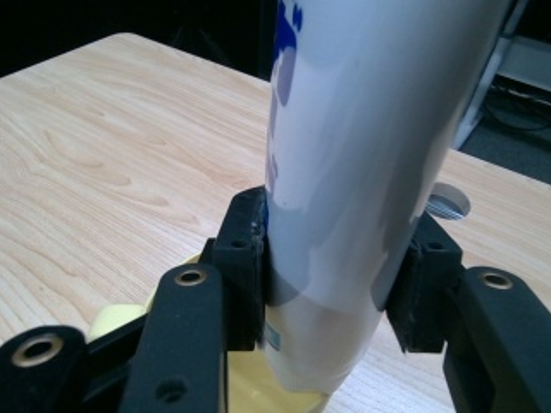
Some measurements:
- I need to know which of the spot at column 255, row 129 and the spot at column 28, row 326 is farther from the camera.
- The spot at column 255, row 129 is farther.
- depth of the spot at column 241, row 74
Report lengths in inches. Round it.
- The depth is 20 inches.
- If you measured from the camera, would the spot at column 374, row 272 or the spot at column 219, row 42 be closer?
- It looks like the spot at column 374, row 272 is nearer.
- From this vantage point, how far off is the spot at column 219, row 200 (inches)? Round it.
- Approximately 14 inches.
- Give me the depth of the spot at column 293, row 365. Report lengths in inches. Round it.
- Looks like 4 inches.
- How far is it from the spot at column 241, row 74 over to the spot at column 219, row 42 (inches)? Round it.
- About 48 inches apart.
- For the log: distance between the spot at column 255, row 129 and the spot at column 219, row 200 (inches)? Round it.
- 5 inches
